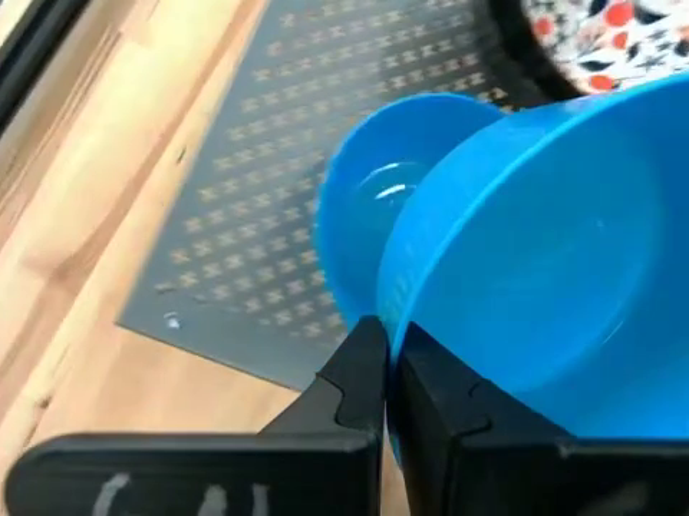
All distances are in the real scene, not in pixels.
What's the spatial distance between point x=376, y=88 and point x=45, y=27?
approx. 24.6 centimetres
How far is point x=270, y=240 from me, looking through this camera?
approx. 22.8 centimetres
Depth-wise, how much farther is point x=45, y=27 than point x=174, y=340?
approx. 10.6 centimetres
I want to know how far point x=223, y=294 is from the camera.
approx. 22.1 centimetres
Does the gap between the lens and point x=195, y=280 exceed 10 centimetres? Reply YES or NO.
YES
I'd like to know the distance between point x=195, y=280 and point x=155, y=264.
approx. 1.9 centimetres
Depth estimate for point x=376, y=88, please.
approx. 24.4 centimetres
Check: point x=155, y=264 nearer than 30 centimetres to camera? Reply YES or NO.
YES
